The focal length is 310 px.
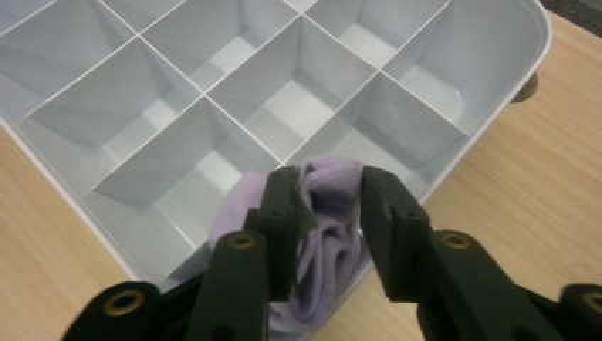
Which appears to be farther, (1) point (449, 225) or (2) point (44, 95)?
(2) point (44, 95)

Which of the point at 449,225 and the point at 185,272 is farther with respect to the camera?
the point at 449,225

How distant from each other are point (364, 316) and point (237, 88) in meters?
0.161

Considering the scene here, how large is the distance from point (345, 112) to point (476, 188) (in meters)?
0.108

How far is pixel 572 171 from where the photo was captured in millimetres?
216

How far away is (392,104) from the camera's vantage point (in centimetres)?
19.1

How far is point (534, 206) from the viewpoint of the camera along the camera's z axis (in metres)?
0.208

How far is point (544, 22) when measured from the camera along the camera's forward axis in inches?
6.44

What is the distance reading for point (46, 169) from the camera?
134 millimetres

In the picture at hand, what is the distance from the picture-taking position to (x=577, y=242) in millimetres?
201

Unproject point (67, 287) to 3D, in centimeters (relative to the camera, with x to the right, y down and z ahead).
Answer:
(-14.8, 7.5, 19.5)

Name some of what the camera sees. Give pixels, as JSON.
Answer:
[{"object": "lilac cloth", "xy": [327, 193]}]

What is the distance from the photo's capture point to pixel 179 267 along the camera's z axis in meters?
0.149

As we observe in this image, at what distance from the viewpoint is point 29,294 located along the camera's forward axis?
19.4 centimetres

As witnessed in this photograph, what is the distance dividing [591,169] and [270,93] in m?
0.235

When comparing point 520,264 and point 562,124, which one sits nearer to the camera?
point 520,264

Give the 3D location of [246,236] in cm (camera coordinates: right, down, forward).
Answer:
(-1.2, 1.4, 6.7)

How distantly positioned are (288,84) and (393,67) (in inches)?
3.11
